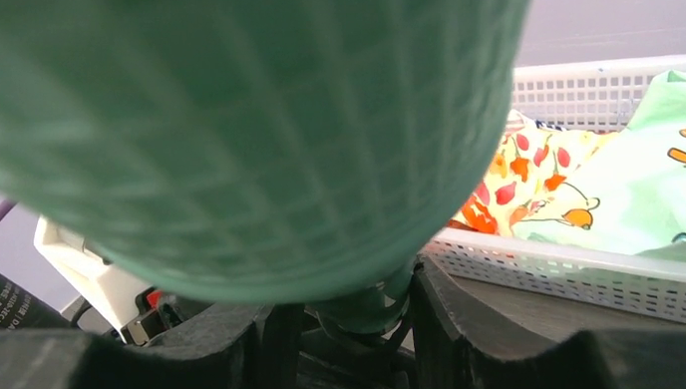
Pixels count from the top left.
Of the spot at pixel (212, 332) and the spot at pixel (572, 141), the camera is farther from the spot at pixel (572, 141).
